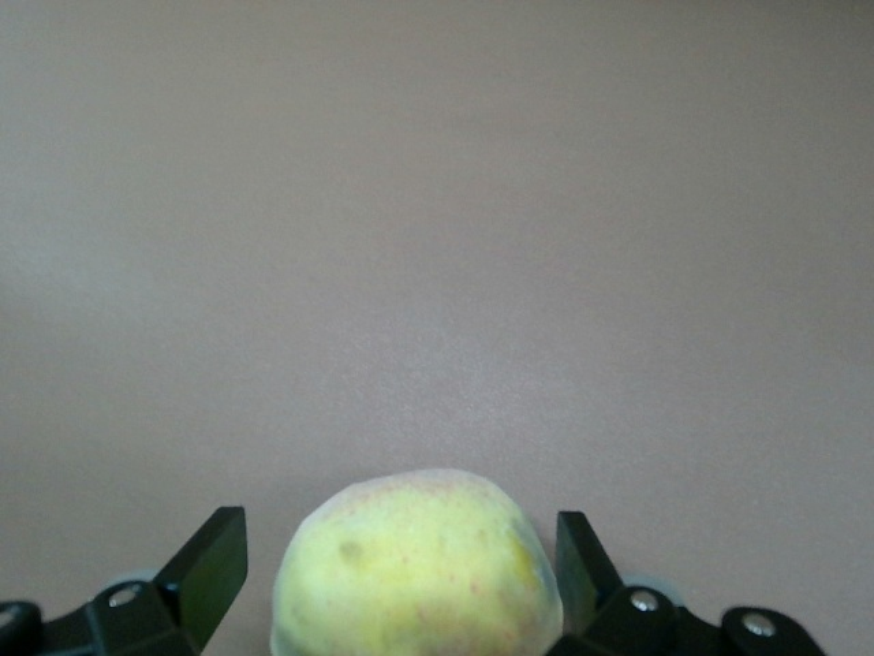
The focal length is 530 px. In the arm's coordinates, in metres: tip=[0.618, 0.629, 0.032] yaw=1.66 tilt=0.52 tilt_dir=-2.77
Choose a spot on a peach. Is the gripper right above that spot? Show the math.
Peach: at (417, 567)
Going straight down, the gripper lands at: (405, 522)
Offset right in the picture ≈ 0.007 m
Offset up in the picture ≈ -0.012 m
Picture right, in the arm's axes = (cos(yaw), sin(yaw)) = (cos(1.66), sin(1.66)) = (-0.089, 0.996)
Picture up, in the arm's axes = (-sin(yaw), cos(yaw)) = (-0.996, -0.089)
Move = offset right × picture right + offset up × picture up = 0.007 × (-0.089, 0.996) + (-0.012) × (-0.996, -0.089) = (0.011, 0.008) m
New position = tip + move = (0.618, 0.629) + (0.011, 0.008) = (0.629, 0.637) m
Distance to move = √(0.011² + 0.008²) = 0.014 m
Lined up (within 0.02 m)? 0.014 < 0.02, so yes
